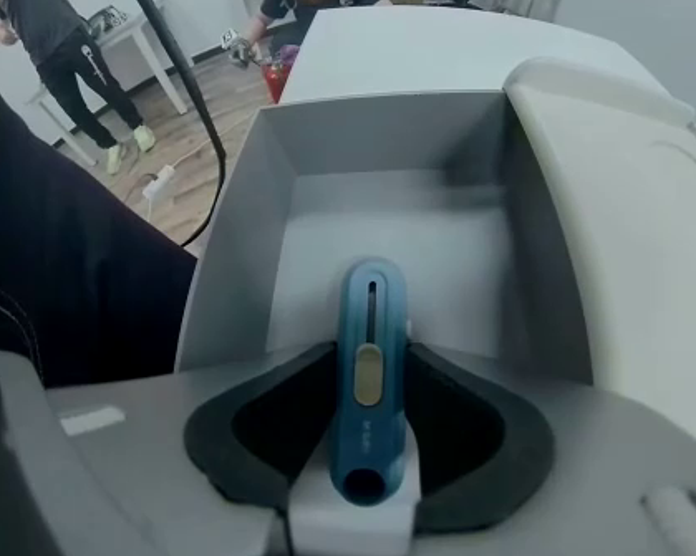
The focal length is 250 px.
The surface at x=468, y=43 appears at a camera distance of 17.3 centimeters.
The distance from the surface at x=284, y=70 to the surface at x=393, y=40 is 76.2 centimeters.
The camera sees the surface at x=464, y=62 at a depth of 16.1 centimeters.
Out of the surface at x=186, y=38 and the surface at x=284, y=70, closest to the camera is the surface at x=284, y=70.
